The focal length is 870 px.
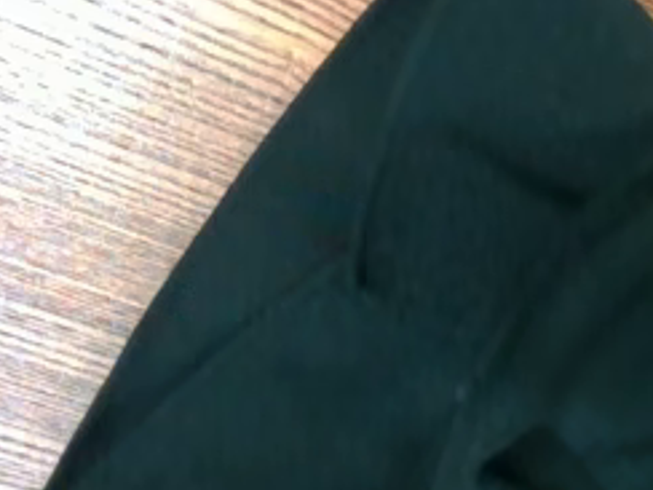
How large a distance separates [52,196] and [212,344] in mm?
46

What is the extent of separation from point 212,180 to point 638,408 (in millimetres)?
113

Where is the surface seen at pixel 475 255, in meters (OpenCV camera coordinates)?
(0.035, 0.002, 0.203)

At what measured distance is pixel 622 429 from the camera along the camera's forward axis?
20.1cm

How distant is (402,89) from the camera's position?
0.202 meters

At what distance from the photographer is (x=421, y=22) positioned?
201mm

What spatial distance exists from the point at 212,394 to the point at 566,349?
8.2cm

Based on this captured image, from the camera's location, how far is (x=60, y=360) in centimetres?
21.1

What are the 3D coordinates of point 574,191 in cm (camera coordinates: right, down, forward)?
(5.9, -1.3, 20.4)

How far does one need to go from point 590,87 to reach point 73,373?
0.440ft

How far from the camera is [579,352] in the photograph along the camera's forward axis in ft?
0.663

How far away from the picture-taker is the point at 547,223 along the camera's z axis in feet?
0.670

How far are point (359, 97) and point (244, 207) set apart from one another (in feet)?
0.117

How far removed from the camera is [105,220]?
0.685 ft

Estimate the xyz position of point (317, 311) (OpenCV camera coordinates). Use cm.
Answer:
(-0.1, 1.5, 20.4)

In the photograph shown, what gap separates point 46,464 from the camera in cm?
21.2

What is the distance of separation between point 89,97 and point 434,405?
102 millimetres

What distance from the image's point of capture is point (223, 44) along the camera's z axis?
206 mm
